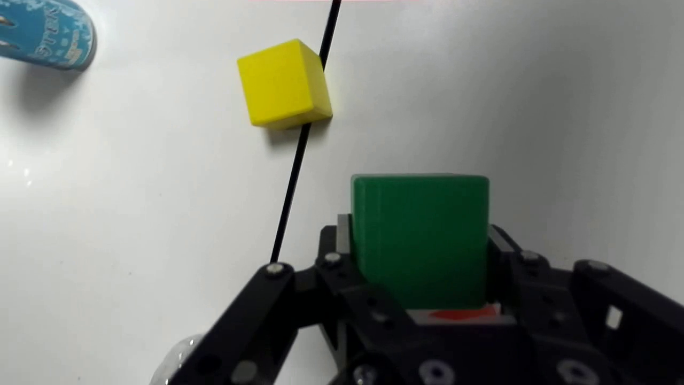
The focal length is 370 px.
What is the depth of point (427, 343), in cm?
7.9
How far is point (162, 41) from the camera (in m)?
0.325
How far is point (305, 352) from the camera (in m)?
0.327
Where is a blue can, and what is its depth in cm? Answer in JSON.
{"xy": [46, 25], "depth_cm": 29.3}
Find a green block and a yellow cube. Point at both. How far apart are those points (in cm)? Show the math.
Green block: pixel (419, 213), depth ≈ 13.5 cm
Yellow cube: pixel (281, 71), depth ≈ 25.1 cm
Gap in the image plane ≈ 11.3 cm
Depth gap = 25.1 - 13.5 = 11.6 cm
Distance = √(gap in the image plane² + depth gap²) = √(11.3² + 11.6²) = 16.2 cm
